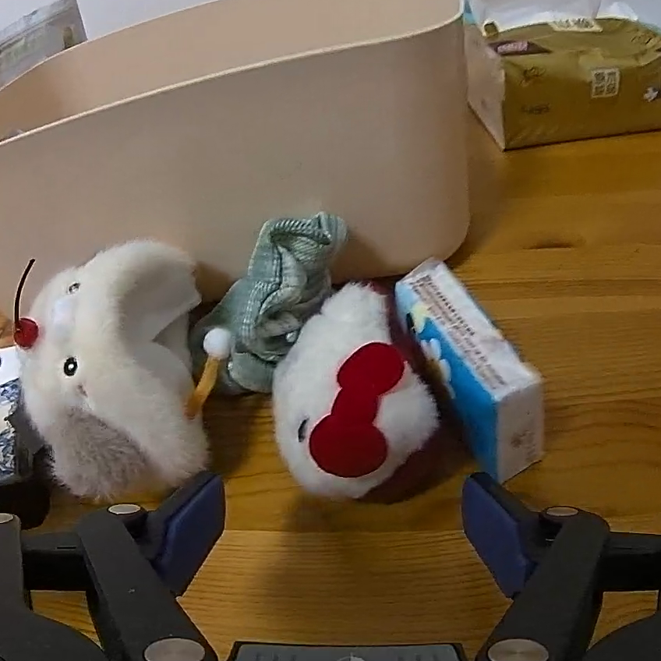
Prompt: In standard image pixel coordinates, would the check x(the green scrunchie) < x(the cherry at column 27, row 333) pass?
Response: No

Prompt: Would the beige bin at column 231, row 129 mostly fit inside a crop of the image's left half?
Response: Yes

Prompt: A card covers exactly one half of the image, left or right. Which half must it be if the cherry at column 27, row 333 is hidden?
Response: Left

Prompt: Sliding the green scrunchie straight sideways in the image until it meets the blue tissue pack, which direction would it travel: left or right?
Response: Right

